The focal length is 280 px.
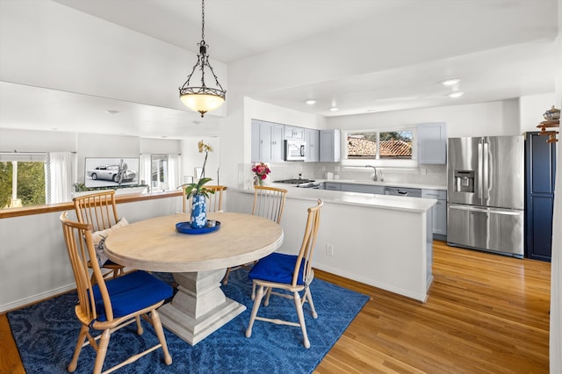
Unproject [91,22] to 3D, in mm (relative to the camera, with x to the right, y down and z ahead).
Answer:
(-1793, -1560, 2670)

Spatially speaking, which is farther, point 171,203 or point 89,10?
point 171,203

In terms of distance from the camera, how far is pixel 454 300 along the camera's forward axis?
2.67 metres

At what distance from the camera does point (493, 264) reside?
3.64 metres

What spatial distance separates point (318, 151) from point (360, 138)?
944mm

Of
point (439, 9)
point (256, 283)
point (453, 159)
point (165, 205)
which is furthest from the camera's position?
point (453, 159)

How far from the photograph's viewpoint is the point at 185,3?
8.04ft

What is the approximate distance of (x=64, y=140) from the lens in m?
7.26

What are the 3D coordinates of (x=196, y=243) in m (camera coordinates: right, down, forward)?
(-0.58, 0.39, 1.93)

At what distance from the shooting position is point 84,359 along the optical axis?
183cm

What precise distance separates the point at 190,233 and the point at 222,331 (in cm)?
78

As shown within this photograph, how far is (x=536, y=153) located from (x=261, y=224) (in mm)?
3826

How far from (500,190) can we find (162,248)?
442 cm

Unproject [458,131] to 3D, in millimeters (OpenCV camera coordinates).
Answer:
(3077, -965, 4875)

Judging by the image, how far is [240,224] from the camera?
2.48 meters

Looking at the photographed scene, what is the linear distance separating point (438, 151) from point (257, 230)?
4018mm

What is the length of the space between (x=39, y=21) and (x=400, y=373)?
3818 mm

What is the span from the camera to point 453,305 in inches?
102

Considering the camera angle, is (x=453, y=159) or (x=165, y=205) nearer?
(x=165, y=205)

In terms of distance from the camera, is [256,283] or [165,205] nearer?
[256,283]

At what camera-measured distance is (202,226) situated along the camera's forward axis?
2232mm

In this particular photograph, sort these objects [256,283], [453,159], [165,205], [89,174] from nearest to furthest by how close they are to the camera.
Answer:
[256,283] → [165,205] → [453,159] → [89,174]

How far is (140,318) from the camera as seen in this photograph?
86.0 inches
